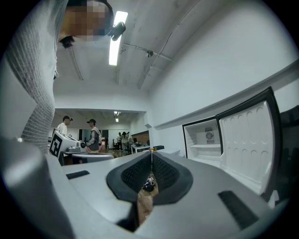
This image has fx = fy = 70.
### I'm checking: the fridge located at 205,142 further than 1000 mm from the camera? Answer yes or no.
no

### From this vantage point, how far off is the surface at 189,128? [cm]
about 78.8 cm

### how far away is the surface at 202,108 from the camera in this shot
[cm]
about 105.8 cm

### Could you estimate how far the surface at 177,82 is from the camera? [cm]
about 159.3 cm

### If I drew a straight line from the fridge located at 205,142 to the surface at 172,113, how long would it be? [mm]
about 1170 mm

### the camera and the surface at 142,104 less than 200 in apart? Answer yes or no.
yes

